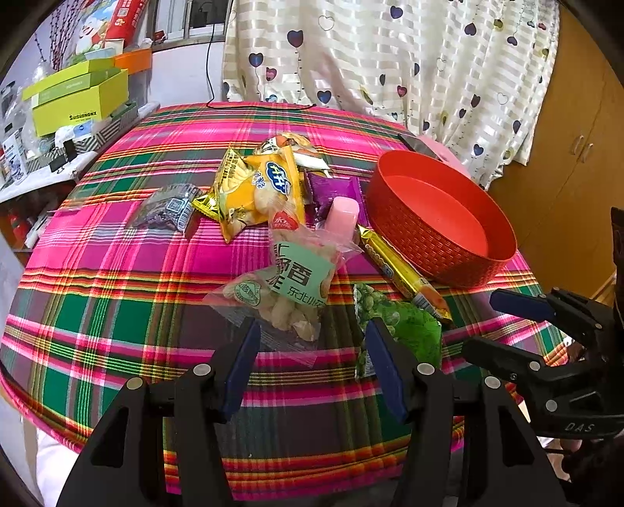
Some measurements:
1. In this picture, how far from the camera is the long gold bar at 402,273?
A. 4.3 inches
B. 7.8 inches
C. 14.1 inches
B
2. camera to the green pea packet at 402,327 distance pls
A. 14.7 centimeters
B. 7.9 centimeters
A
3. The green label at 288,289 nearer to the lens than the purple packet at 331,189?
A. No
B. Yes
B
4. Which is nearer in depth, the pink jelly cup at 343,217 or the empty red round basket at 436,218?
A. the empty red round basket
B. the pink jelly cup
B
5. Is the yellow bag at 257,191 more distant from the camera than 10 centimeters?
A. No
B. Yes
B
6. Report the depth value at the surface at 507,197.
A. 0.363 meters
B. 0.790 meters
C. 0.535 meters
B
